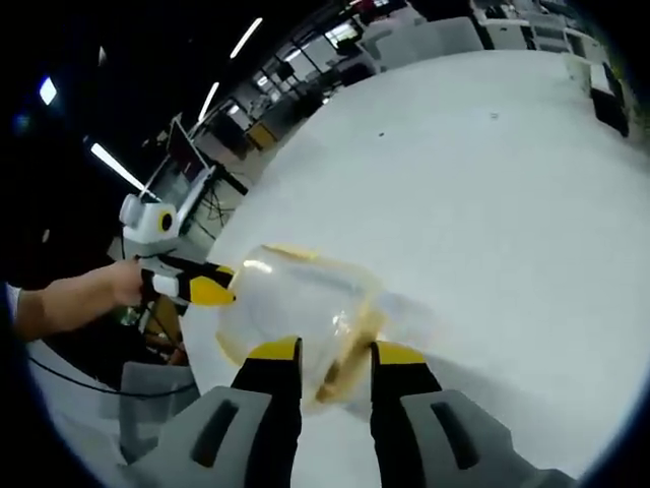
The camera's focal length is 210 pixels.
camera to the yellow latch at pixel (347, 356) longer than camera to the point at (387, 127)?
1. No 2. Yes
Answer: 1.
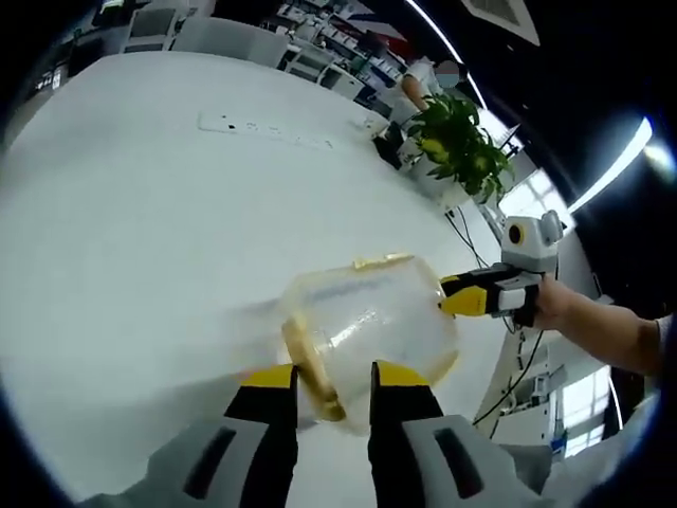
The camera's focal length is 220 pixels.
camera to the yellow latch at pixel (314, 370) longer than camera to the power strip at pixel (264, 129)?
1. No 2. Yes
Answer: 1.
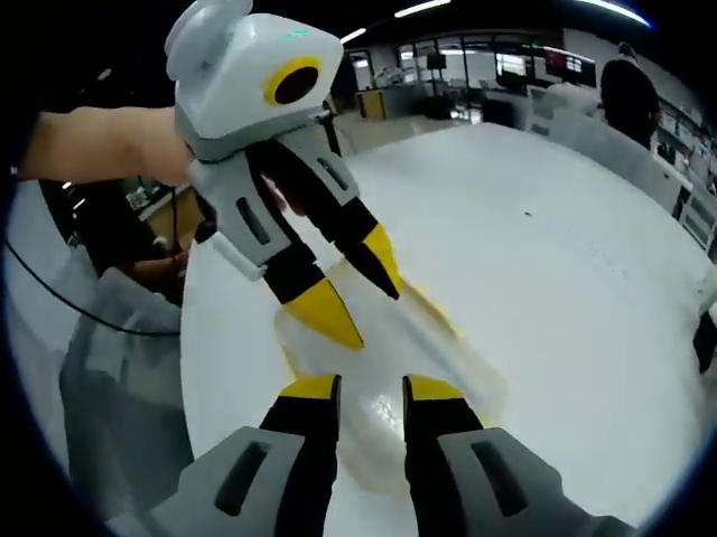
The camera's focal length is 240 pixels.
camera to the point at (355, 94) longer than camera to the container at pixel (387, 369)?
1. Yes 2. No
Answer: 1.
